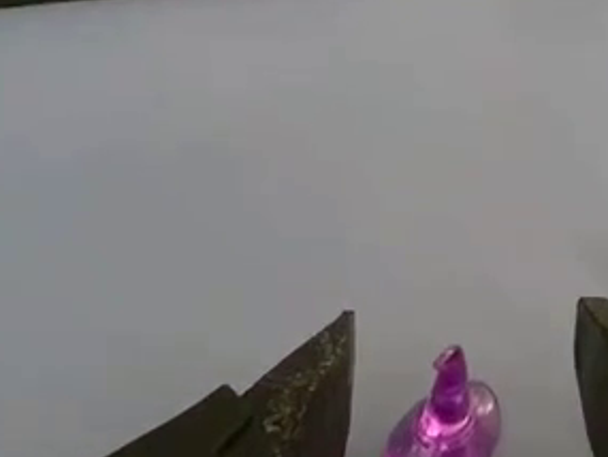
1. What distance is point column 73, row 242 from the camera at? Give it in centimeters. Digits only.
15.1
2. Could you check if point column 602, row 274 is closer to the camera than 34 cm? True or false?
True
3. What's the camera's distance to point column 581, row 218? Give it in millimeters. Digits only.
153
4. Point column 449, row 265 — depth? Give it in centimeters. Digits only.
14.2
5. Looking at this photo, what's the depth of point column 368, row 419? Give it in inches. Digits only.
4.5
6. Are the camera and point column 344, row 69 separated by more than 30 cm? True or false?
False
